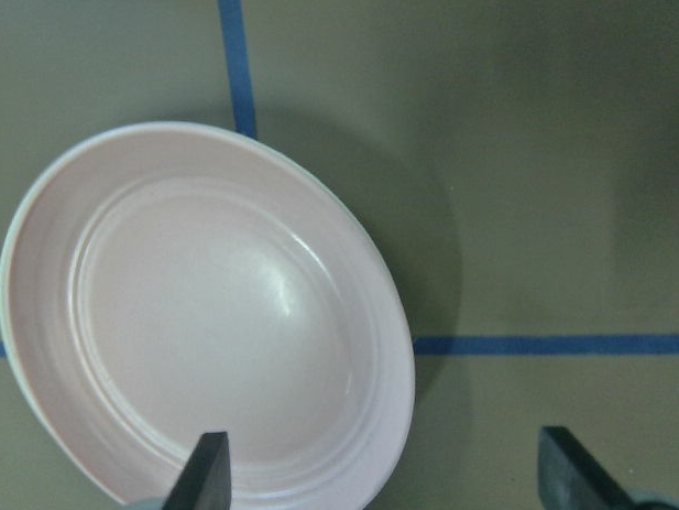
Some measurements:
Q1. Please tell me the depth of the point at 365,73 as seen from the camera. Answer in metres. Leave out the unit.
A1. 0.214

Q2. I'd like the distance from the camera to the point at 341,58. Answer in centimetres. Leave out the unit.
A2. 21.4

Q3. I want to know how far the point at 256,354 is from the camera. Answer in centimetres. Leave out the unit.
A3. 25.1

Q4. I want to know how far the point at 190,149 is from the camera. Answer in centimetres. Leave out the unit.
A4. 21.2

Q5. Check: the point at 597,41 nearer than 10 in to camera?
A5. Yes.

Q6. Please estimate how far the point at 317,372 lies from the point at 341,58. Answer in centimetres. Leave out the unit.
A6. 14.3

